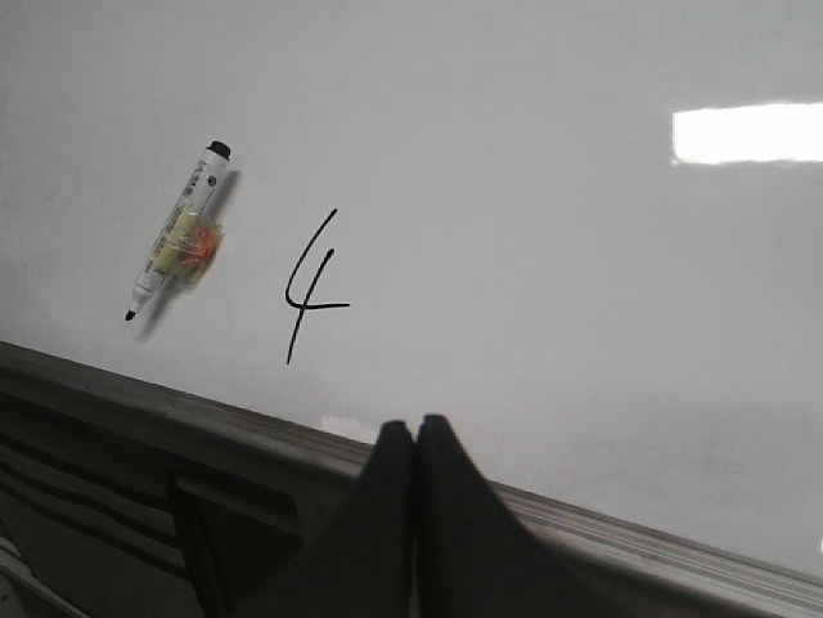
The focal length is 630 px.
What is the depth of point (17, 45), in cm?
65.7
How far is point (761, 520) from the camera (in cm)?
23.3
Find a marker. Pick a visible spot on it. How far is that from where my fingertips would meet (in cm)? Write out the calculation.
Where the fingertips would meet: at (420, 466), depth ~ 11.7 cm
Marker: at (207, 174), depth ~ 41.3 cm
Ahead = object depth - fingertip depth = 41.3 - 11.7 = 29.6 cm
Right of the fingertips ~ -13.7 cm
Down from the fingertips ~ -11.1 cm
Total distance = sqrt(ahead**2 + right**2 + down**2) = sqrt(29.6**2 + (-13.7)**2 + (-11.1)**2) = 34.5 cm
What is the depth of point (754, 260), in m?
0.258
